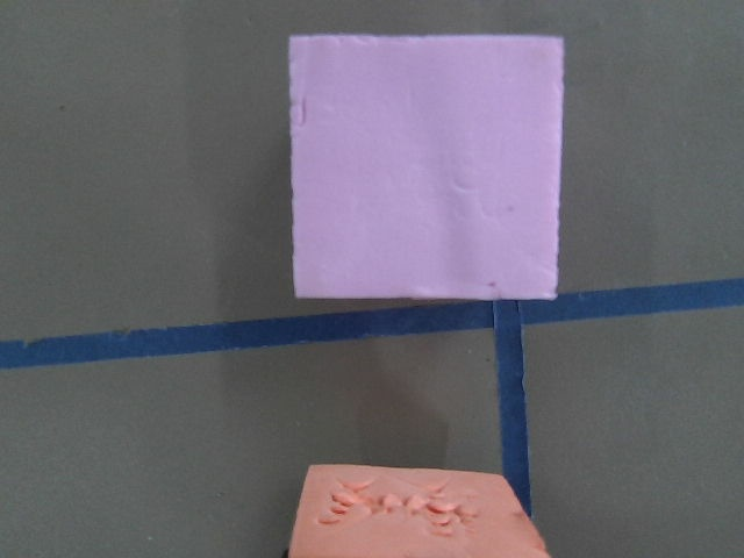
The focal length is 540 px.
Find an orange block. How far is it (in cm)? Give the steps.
Location: (408, 517)
Edge pixels: (297, 511), (524, 511)
Apparent span = 524 - 297 = 227 px
Actual span ≈ 6.0 cm
Distance = focal length · actual span / apparent span = 540 · 6.0 / 227 = 14.3 cm
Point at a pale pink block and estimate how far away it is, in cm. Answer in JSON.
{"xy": [424, 166], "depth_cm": 12.3}
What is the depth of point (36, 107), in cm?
17.3
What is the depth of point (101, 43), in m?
0.172
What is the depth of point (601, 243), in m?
0.185
